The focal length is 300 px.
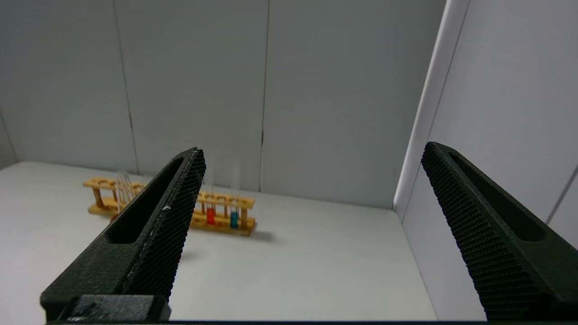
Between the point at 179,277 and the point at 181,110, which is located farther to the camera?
the point at 181,110

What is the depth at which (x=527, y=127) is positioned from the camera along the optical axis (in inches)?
14.50

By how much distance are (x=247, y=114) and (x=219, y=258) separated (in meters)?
0.381

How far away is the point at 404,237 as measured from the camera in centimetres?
75.6

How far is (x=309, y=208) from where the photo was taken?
0.841 meters

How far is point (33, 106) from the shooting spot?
0.863m

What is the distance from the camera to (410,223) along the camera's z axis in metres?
0.743

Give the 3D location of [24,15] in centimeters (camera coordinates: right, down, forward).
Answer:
(-68.9, -38.9, 75.5)

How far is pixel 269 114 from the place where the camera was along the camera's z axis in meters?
0.795

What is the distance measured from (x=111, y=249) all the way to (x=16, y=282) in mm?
665

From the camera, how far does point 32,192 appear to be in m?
0.790

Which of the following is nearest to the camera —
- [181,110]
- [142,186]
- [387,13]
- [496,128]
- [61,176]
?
[496,128]

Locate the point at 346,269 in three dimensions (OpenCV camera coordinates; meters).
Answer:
(0.118, 0.223, 0.634)

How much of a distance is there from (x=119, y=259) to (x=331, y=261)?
0.622 m

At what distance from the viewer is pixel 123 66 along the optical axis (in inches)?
30.91

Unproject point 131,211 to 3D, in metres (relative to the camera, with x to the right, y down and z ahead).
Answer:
(-0.048, 0.014, 0.088)

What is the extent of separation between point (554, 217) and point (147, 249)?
0.401 metres

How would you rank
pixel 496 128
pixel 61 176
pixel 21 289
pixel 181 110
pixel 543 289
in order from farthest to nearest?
pixel 61 176 → pixel 181 110 → pixel 21 289 → pixel 496 128 → pixel 543 289

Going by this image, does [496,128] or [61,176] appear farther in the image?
[61,176]

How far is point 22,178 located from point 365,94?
1.003 metres

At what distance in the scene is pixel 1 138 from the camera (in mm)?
922

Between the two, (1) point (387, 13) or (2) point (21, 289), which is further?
(1) point (387, 13)

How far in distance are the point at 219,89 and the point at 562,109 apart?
68.8 cm
